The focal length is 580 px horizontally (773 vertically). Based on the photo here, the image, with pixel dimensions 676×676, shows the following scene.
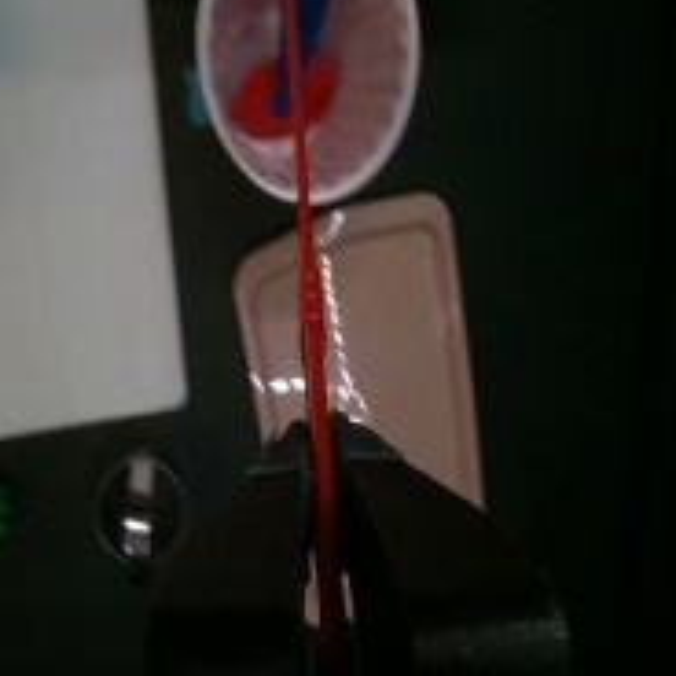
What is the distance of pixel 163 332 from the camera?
36.8 cm

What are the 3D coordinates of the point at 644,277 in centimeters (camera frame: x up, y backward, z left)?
(3.2, -43.6, -22.2)

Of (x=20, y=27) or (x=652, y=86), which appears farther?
(x=652, y=86)

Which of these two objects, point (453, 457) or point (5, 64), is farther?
point (453, 457)

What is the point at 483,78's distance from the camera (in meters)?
0.40

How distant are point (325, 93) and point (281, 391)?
143mm

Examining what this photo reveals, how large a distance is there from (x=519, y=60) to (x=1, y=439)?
1.280ft

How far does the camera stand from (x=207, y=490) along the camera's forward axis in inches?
15.00

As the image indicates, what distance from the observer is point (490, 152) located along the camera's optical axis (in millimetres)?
404

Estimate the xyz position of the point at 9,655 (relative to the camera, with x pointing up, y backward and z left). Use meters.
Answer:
(-0.162, -0.364, 0.224)

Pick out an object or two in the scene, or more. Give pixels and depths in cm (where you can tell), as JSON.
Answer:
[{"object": "pink tray", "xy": [402, 347], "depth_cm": 40.1}, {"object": "cup", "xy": [369, 60]}, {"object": "red knife", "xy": [314, 354]}]

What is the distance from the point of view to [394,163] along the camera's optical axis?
0.39 metres

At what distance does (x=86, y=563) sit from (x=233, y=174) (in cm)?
21.8

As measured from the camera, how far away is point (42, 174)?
1.133ft

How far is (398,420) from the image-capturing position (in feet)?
1.33

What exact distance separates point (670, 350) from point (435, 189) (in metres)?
0.21

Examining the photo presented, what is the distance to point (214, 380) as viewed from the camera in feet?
1.23
